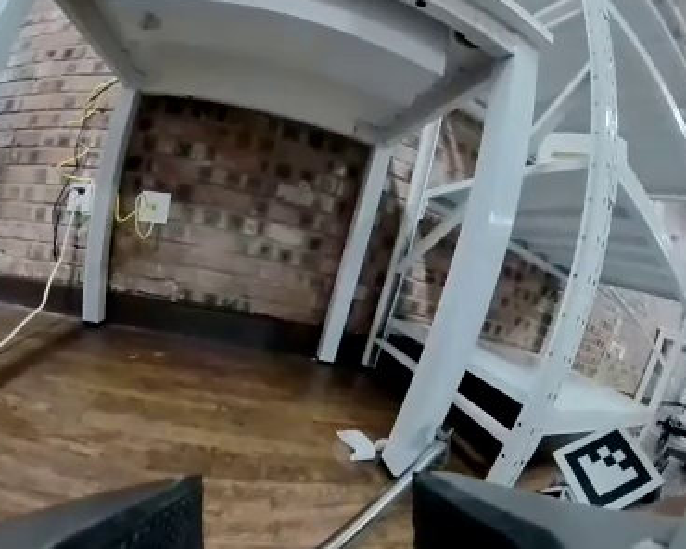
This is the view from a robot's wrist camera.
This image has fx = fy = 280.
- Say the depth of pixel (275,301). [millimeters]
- 855 mm.
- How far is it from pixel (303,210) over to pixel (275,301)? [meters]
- 0.291 m.
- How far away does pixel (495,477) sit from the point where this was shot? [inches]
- 14.0 in.
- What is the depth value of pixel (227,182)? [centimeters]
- 78.9 cm.
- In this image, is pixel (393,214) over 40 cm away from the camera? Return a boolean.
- True
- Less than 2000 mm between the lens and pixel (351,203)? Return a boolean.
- True
